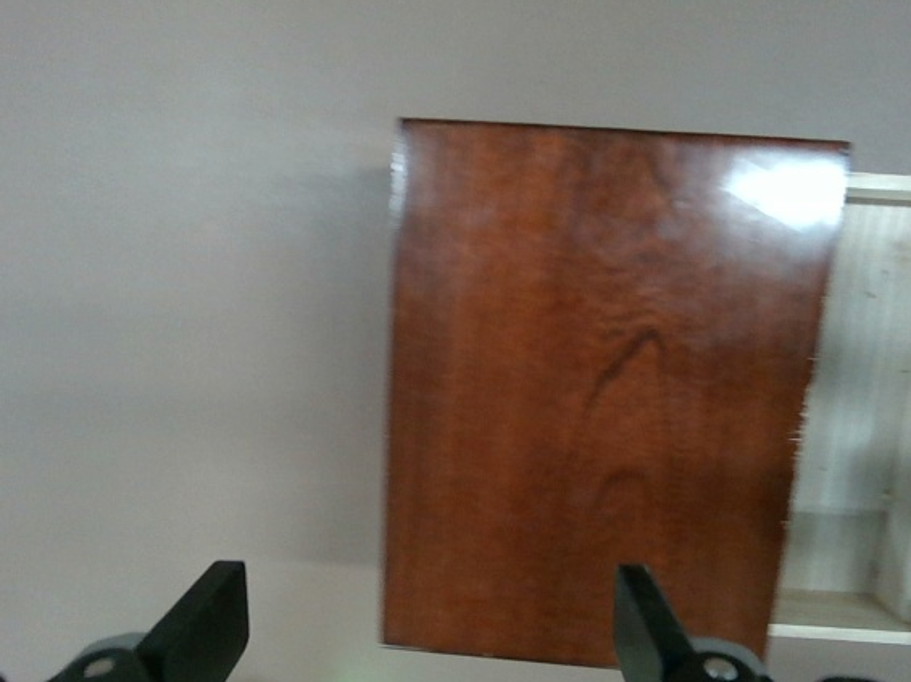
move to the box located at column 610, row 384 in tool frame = right 9.6 centimetres, up 2.8 centimetres, forward 22.1 centimetres
